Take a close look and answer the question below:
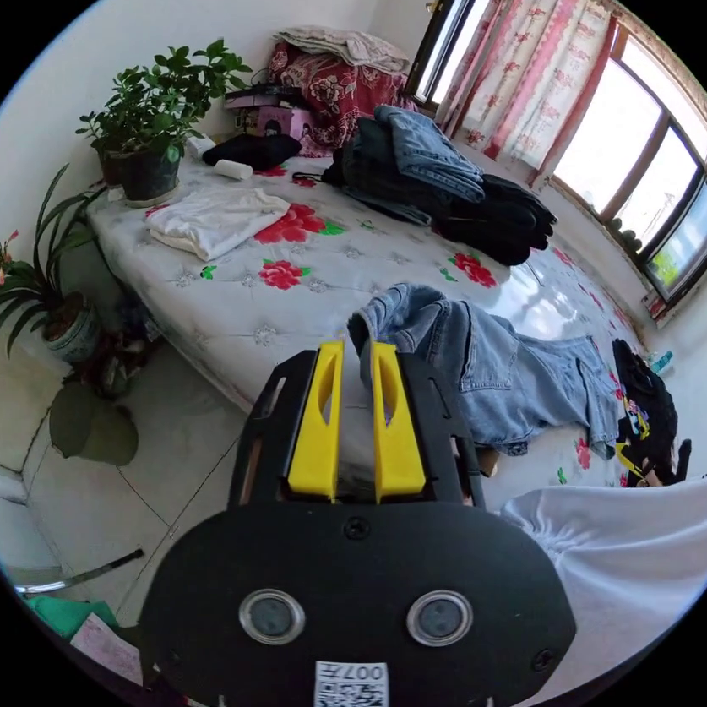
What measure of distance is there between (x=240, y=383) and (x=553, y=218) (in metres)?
1.31

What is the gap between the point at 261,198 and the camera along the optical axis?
647mm

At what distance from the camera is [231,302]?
1.479 feet

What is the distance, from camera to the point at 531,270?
103.8cm

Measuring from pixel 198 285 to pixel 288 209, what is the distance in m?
0.43

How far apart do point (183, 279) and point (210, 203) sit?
352mm

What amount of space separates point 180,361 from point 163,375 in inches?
6.06

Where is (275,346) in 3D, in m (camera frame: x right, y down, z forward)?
(-0.145, -0.012, 0.427)

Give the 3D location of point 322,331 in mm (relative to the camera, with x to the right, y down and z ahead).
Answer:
(-63, -44, 469)

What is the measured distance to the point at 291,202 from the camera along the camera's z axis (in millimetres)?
729

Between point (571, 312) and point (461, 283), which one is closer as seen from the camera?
point (461, 283)

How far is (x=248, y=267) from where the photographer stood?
20.36 inches

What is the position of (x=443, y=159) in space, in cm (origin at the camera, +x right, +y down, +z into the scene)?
(30.9, -67.2, 61.3)

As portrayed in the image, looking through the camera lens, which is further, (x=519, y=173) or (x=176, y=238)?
(x=519, y=173)

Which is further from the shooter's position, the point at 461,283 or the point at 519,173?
the point at 519,173

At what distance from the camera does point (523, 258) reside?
87.7 centimetres

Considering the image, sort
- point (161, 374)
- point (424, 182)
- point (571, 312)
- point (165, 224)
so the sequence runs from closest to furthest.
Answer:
point (165, 224) → point (424, 182) → point (571, 312) → point (161, 374)

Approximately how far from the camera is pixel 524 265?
1.04 metres

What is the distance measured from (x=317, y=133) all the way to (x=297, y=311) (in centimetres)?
137.3

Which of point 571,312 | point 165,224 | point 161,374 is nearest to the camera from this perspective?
point 165,224

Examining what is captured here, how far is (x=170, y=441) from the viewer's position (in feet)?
3.62

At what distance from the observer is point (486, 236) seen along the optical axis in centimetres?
85.1

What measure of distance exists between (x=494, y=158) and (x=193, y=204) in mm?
2509
